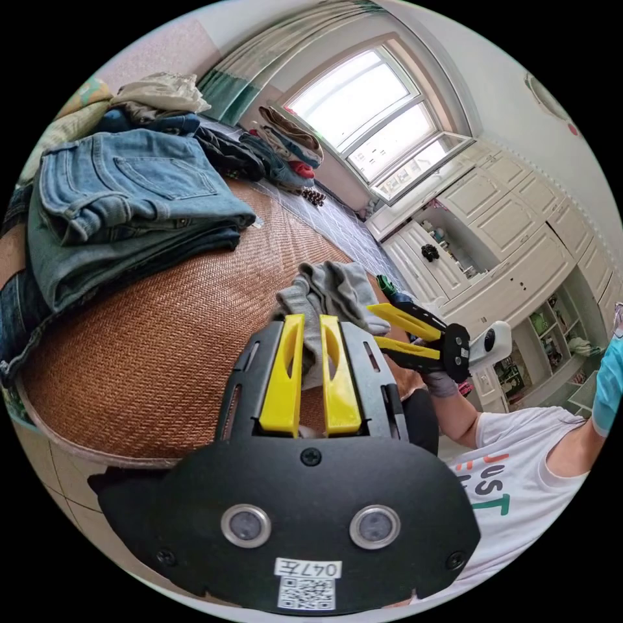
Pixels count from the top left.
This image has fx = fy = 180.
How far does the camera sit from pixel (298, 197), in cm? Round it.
Roughly 115 centimetres

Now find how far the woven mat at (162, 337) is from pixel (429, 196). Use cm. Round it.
Roughly 334 centimetres

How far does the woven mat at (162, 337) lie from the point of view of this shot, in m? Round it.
Roughly 0.18 metres

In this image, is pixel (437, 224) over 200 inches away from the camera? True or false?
False

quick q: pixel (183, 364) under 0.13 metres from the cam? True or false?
False

